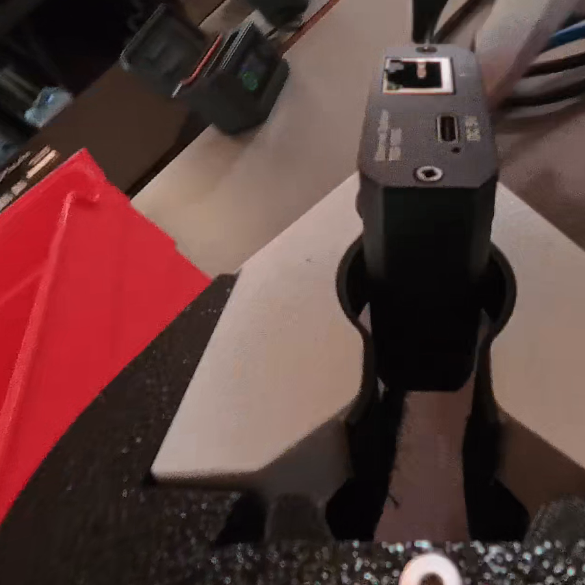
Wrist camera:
### How far back from the lens is point (244, 426) (centimeters)? No need to be exact.
The camera sees point (244, 426) at a depth of 7 cm.

### What's nearer the camera in this picture, point (459, 531) or point (310, 390)?
Of point (310, 390) and point (459, 531), the one nearer the lens is point (310, 390).

### What's the depth of point (68, 189) in this frame (centimeters)? No need to be exact.
The depth at point (68, 189) is 24 cm.

### Which would the camera see as farther away: point (484, 203) or point (338, 533)?
Between point (484, 203) and point (338, 533), the one lying at greater depth is point (338, 533).

### Quick one: depth of point (106, 347) (centimeters)? No need to be exact.
The camera sees point (106, 347) at a depth of 17 cm.

